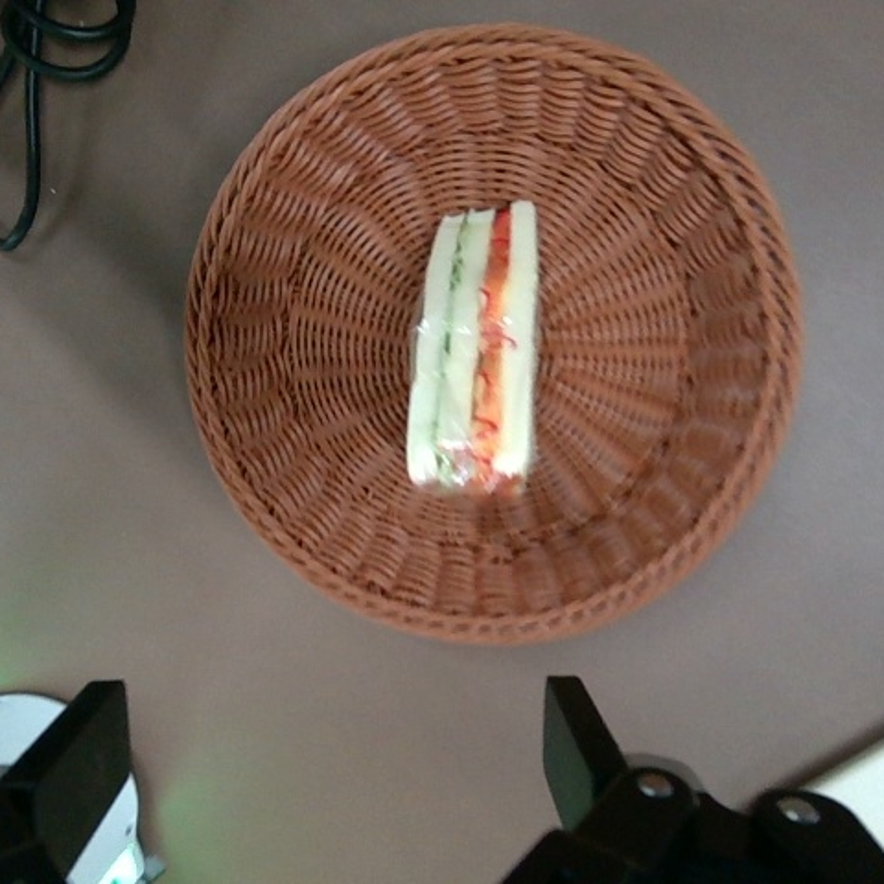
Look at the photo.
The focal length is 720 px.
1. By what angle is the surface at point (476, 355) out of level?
Approximately 42°
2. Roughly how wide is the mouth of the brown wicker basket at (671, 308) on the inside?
Approximately 27 centimetres
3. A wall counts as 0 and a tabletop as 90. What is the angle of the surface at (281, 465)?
Approximately 33°
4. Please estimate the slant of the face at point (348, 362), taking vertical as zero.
Approximately 89°
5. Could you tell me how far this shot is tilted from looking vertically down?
Approximately 14°
